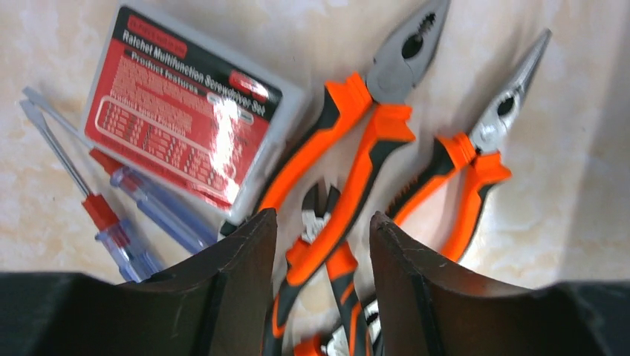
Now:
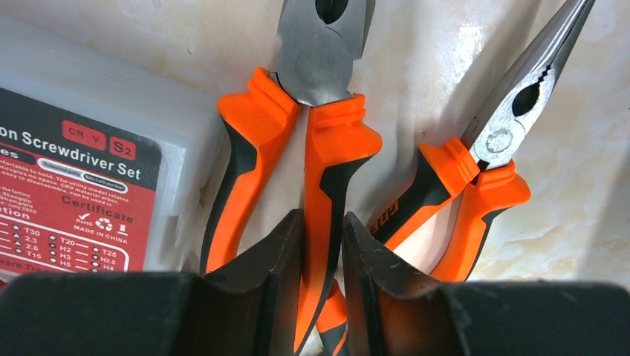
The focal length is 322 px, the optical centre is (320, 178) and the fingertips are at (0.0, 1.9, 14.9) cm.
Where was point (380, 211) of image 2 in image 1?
[403, 186]
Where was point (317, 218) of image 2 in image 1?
[358, 176]
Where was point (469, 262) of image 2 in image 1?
[469, 231]
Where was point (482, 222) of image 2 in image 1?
[477, 195]
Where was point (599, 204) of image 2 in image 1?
[571, 206]
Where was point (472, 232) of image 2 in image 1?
[469, 203]
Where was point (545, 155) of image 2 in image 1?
[526, 159]
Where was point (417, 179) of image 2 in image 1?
[432, 159]
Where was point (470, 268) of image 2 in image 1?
[469, 237]
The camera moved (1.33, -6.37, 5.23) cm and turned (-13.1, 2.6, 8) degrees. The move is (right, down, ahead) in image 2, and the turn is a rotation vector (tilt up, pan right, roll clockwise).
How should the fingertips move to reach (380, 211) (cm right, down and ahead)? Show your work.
In image 1: (403, 186)
Lens distortion: small
With the camera's turn undone = (403, 186) rotated by (13.1, -2.6, -8) degrees = (385, 101)
Shift in y = 101 − 211 = -110 px
Pixels from centre = 101 − 178 = -77 px
Depth = (focal length × move down − pixels from centre × move ahead) / shift = (322 × (-6.37) − (-77) × 5.23) / (-110) = (-2051.14 − (-402.71)) / (-110) = -1648.43 / (-110) = 15.0 cm
Right of the camera = (x − centre x) × depth / focal length = (380 − 320) × 15.0 / 322 = 2.8 cm
Down from the camera = (y − centre y) × depth / focal length = (211 − 178) × 15.0 / 322 = 1.5 cm
Offset = (right, down, depth) − fingertips = (2.8, 1.5, 15.0) − (0.0, 1.9, 14.9) = (2.8, -0.4, 0.1) cm
Between the fingers? maybe
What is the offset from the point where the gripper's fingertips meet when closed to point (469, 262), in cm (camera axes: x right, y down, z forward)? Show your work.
In image 1: (469, 231)
Lens distortion: small
With the camera's turn undone = (469, 231) rotated by (13.1, -2.6, -8) degrees = (452, 137)
Shift in y = 137 − 262 = -125 px
Pixels from centre = 137 − 178 = -41 px
Depth = (focal length × move down − pixels from centre × move ahead) / shift = (322 × (-6.37) − (-41) × 5.23) / (-125) = (-2051.14 − (-214.43)) / (-125) = -1836.71 / (-125) = 14.7 cm
Right of the camera = (x − centre x) × depth / focal length = (469 − 320) × 14.7 / 322 = 6.8 cm
Down from the camera = (y − centre y) × depth / focal length = (262 − 178) × 14.7 / 322 = 3.8 cm
Offset = (right, down, depth) − fingertips = (6.8, 3.8, 14.7) − (0.0, 1.9, 14.9) = (6.8, 1.9, -0.2) cm
Between the fingers? no
